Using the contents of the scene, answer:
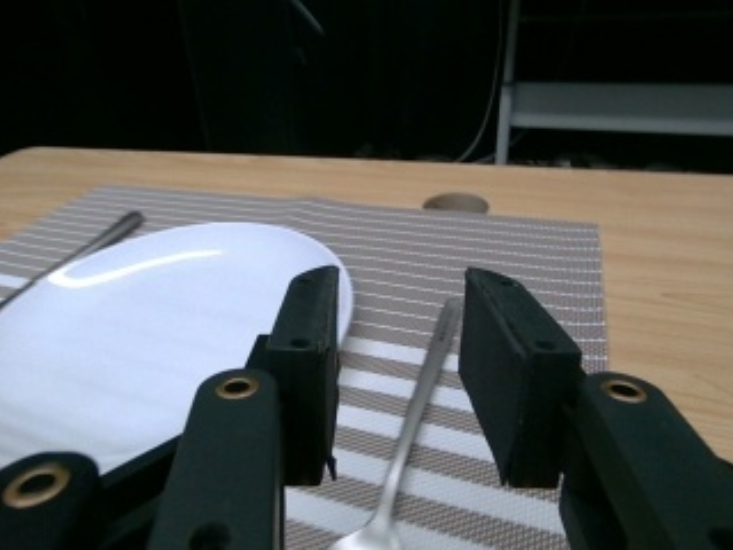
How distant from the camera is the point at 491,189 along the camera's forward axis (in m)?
0.40

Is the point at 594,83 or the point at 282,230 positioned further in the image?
the point at 594,83

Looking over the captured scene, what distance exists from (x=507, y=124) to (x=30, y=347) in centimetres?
159.9

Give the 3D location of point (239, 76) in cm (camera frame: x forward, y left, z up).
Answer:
(142.5, 36.6, 57.2)

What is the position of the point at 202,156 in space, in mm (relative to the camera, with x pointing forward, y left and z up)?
(525, 174, 125)

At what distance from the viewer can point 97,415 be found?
0.741 feet

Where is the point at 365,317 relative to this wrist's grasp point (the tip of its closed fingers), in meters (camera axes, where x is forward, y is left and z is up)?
(0.166, 0.008, -0.017)

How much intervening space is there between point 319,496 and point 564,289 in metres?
0.18

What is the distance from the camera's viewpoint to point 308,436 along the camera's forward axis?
0.246 feet

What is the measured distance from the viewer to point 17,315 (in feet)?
0.92

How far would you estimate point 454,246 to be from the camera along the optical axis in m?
0.33

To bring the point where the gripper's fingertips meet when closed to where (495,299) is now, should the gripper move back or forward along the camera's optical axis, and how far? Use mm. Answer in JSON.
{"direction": "back", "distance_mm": 23}

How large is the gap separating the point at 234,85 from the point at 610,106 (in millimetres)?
1141

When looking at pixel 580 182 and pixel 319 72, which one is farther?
pixel 319 72

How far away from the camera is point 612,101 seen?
153.7 centimetres

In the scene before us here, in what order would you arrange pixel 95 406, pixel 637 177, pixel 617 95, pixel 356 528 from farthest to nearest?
pixel 617 95 > pixel 637 177 > pixel 95 406 > pixel 356 528

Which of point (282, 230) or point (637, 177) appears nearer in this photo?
point (282, 230)

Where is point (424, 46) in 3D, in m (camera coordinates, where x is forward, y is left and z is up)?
(1.841, -0.216, 0.845)

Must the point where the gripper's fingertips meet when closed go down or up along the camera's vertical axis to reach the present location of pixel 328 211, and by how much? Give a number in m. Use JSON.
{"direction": "up", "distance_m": 0.056}

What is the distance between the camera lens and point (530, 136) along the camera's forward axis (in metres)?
1.95

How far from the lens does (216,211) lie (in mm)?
408

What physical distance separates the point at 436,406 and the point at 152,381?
0.14 metres

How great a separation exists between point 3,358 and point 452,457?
233 millimetres

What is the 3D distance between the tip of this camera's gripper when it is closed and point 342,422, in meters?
0.12

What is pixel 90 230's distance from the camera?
40.0 centimetres

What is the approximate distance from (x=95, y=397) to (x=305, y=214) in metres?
0.20

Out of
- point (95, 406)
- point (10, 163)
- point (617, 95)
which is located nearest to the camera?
point (95, 406)
